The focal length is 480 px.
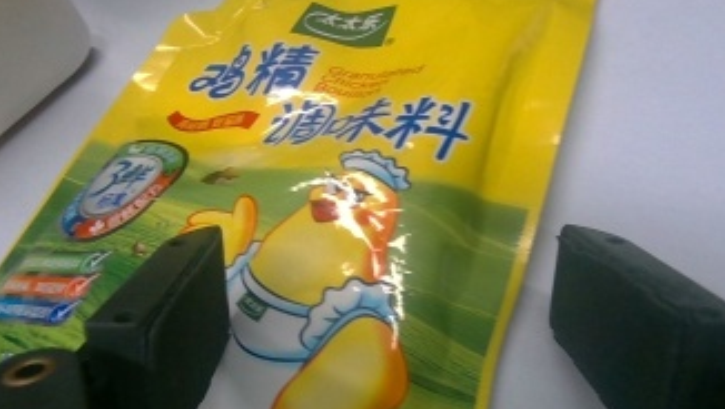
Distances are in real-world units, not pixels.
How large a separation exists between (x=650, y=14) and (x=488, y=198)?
0.09 metres

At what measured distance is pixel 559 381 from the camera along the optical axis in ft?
0.32

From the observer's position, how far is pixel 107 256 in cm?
11.7

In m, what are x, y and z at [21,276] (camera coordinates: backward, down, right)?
(-0.125, 0.019, -0.092)

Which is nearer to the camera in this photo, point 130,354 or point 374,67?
point 130,354

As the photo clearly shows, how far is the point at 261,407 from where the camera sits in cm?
8.6

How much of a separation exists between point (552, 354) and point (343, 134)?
0.230ft

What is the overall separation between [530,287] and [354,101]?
66 millimetres

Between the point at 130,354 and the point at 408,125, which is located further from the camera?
the point at 408,125

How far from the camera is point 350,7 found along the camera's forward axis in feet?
0.54

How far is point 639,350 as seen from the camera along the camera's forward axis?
6.7 cm

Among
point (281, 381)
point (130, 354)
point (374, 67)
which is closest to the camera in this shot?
point (130, 354)

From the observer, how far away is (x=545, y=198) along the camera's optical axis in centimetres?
12.0

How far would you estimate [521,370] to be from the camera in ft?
0.33

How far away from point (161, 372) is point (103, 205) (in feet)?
0.28

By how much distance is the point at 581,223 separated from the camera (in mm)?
114

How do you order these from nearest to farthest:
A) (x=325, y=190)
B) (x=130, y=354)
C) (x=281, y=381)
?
1. (x=130, y=354)
2. (x=281, y=381)
3. (x=325, y=190)

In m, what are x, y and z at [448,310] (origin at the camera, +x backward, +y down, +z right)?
(-0.096, 0.021, 0.017)

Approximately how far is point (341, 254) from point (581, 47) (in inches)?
3.64

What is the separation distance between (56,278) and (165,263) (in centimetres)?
6.3

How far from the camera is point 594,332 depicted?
0.254ft

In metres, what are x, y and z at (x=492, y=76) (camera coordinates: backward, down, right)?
(-0.128, -0.033, 0.034)
